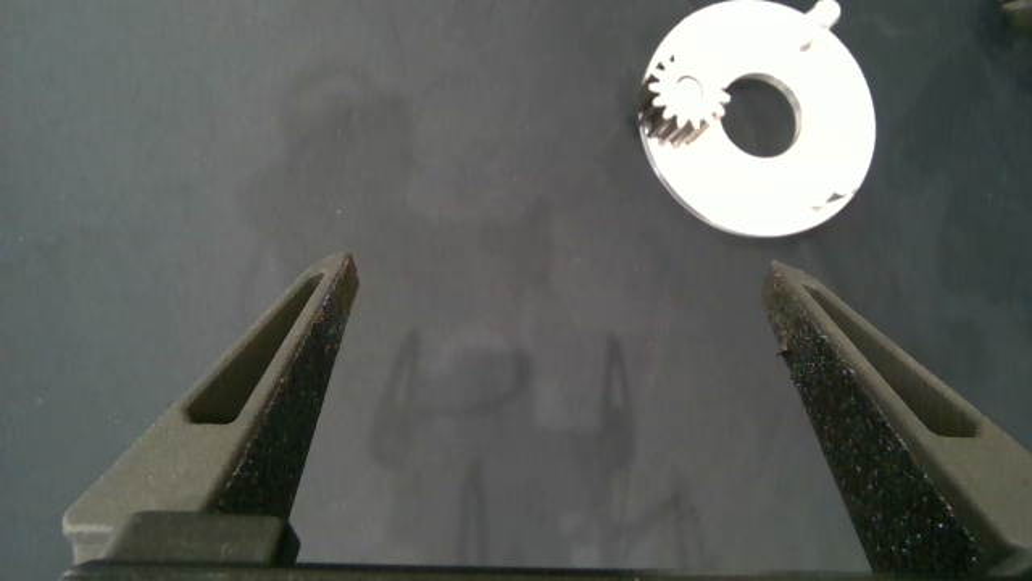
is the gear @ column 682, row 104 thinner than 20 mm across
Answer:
No.
